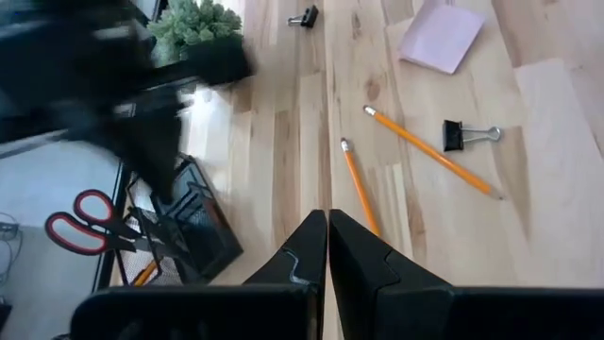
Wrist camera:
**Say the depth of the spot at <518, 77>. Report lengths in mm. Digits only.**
329

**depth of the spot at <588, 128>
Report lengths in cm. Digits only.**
28.8

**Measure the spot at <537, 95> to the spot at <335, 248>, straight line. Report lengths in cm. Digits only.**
34.3

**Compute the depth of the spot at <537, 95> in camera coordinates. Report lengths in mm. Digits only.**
315

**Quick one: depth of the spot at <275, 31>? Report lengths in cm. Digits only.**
53.2

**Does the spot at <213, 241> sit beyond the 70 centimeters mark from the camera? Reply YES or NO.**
NO

